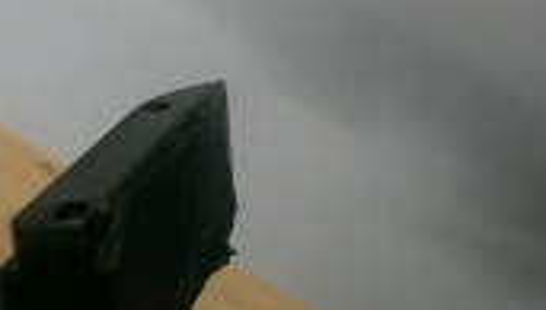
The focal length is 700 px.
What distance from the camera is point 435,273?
0.14 metres

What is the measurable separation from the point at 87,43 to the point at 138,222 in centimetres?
8.5

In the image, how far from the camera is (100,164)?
0.261 ft

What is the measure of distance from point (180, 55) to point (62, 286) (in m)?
0.08

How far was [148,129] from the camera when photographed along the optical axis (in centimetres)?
8.6

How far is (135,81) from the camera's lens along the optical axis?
15.1cm

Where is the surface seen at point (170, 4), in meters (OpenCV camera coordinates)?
(-0.020, -0.030, 0.144)

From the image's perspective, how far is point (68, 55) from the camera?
0.507 ft

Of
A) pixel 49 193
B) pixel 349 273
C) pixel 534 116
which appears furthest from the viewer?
pixel 349 273

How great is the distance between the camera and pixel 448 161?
0.13 metres

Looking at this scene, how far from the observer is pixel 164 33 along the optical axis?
146mm

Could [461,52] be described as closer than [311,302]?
Yes

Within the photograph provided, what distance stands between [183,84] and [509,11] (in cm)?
6.7

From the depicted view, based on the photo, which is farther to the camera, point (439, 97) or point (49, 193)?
point (439, 97)

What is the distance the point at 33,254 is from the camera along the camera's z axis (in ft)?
0.23

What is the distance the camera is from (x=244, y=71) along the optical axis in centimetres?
14.3

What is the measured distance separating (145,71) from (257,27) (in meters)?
0.03

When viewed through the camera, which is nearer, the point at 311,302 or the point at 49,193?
the point at 49,193

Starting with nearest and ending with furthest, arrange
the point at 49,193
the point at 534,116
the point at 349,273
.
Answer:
the point at 49,193 < the point at 534,116 < the point at 349,273

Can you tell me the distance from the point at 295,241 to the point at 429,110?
0.131ft

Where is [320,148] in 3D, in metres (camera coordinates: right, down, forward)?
(0.010, -0.001, 0.141)

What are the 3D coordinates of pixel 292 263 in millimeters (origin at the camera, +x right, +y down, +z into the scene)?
(5, 23, 150)

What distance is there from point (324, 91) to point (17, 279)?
0.259 ft
